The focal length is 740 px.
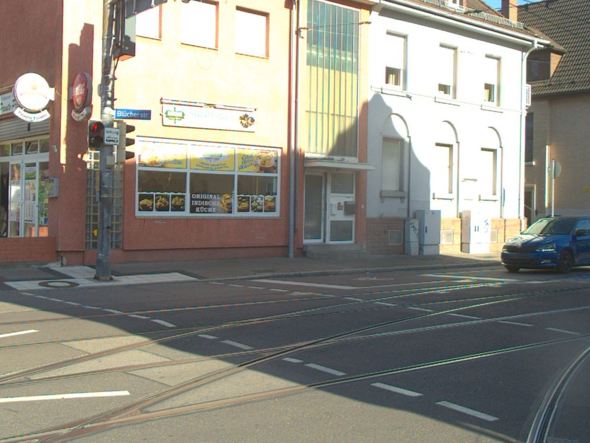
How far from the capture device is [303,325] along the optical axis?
960 centimetres

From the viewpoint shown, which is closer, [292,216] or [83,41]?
[83,41]

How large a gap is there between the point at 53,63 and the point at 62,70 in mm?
590

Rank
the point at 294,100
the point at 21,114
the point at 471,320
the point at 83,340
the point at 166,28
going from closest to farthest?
the point at 83,340 < the point at 471,320 < the point at 21,114 < the point at 166,28 < the point at 294,100

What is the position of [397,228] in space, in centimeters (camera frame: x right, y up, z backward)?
(326, -21, -2384)

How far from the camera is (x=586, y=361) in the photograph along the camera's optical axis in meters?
7.89

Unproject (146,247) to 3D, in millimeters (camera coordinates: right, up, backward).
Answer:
(-3592, -602, -17834)

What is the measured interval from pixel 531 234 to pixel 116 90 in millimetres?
11215

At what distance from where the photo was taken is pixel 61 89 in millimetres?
16365

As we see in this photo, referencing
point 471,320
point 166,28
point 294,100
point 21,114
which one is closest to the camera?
point 471,320

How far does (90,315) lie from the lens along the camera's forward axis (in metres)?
10.2

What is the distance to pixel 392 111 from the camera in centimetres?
2359

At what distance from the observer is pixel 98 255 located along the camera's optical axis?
17.0m

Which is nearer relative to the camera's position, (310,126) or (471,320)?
(471,320)

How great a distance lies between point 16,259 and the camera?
52.4ft

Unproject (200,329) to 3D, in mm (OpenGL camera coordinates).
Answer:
(-1158, -1270, -9115)

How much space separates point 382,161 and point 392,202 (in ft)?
4.33

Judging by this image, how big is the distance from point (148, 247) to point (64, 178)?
8.78ft

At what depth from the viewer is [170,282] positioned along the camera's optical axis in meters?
15.5

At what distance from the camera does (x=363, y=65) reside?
22619 mm

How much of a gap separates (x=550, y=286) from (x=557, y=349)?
6973 millimetres

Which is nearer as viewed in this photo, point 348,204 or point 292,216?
point 292,216

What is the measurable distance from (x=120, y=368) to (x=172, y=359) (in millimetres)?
583
